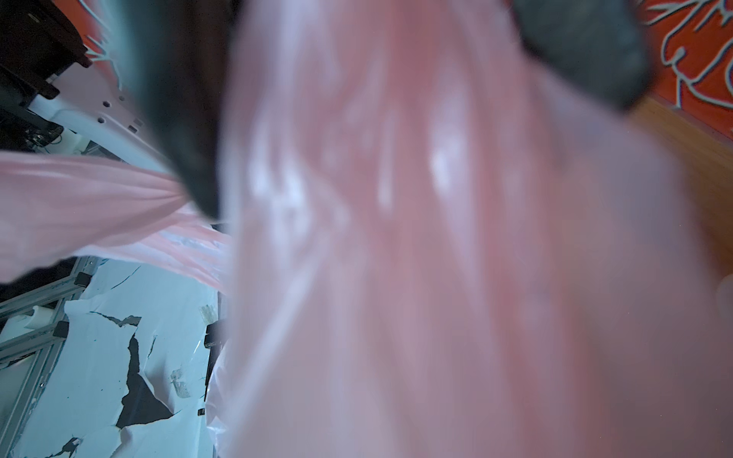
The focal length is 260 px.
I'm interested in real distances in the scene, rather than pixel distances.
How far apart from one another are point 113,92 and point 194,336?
0.37 meters

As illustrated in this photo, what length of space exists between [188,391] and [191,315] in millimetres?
121

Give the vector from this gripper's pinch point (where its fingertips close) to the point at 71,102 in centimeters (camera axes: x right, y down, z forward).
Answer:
(-29.3, -16.5, 16.5)

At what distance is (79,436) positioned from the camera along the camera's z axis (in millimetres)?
430

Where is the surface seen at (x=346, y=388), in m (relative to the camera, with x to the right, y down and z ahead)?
(-0.004, 0.046, 0.076)

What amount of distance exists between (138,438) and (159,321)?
17.3 centimetres

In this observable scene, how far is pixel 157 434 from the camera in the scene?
1.295 ft

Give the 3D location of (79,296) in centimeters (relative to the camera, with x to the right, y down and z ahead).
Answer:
(-64.2, 15.7, 58.9)

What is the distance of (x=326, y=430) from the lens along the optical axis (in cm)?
6.2

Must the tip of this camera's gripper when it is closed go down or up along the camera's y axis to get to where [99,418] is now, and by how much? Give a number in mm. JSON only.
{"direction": "down", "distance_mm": 259}

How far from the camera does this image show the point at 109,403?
1.452ft

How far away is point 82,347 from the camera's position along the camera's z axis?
20.38 inches

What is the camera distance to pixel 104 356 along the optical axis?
0.49 meters

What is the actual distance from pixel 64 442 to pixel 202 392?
0.27 m

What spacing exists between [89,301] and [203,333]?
34.7 cm

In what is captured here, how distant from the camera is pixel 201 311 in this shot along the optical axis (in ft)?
1.57

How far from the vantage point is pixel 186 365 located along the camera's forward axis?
43.5 cm

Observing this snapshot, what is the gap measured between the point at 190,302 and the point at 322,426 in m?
0.49

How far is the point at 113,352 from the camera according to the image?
49.1 centimetres

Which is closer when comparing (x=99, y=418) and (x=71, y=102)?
(x=71, y=102)

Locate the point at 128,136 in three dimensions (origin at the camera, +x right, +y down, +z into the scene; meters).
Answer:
(-0.267, -0.094, 0.297)
